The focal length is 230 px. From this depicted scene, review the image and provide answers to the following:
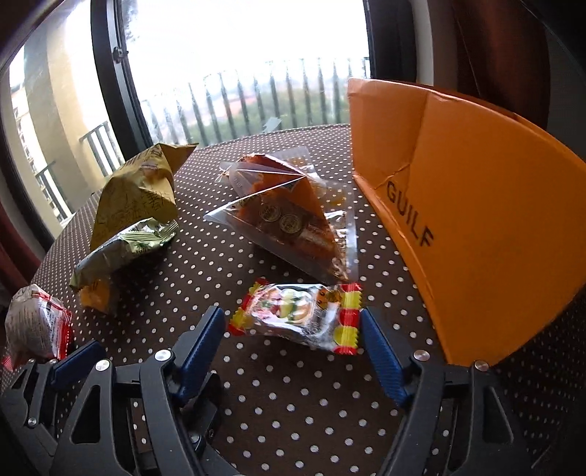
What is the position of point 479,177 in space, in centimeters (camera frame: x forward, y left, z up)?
(6.3, -7.4, 2.9)

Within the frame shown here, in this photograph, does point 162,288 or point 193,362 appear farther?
point 162,288

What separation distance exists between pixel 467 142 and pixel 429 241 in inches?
2.59

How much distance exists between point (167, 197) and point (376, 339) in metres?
0.216

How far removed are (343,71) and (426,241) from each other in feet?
6.092

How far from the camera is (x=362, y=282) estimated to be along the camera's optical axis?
5.61 inches

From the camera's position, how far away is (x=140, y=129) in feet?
1.576

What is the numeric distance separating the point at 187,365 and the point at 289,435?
0.204ft

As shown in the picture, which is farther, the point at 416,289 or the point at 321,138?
the point at 321,138

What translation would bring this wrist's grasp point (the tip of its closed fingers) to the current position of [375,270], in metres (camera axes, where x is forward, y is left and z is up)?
(0.019, -0.056, 0.023)

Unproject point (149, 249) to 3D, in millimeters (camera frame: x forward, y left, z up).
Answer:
(151, 110, 1)

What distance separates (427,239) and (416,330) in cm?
5.4

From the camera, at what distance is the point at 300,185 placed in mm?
163

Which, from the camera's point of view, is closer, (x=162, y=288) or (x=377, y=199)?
(x=162, y=288)

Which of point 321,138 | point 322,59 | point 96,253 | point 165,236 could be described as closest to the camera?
point 96,253

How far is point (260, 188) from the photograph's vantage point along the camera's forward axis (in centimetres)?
17.0

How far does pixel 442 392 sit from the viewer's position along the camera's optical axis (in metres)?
0.049

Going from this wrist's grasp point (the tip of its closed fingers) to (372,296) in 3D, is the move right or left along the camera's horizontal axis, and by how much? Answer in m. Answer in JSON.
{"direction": "right", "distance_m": 0.050}

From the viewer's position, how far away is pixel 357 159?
0.695 ft

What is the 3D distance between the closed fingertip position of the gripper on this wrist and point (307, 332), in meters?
0.028

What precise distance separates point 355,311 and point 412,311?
0.044 m

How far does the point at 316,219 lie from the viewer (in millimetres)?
154

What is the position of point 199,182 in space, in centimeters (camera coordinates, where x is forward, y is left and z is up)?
(28.5, 12.7, 9.4)

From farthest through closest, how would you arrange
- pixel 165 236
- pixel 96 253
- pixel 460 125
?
pixel 165 236 > pixel 96 253 > pixel 460 125

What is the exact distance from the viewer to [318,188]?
0.209 metres

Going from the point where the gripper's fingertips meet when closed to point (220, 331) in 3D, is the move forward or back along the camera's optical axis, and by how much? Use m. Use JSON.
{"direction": "back", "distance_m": 0.024}

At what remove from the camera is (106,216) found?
204 mm
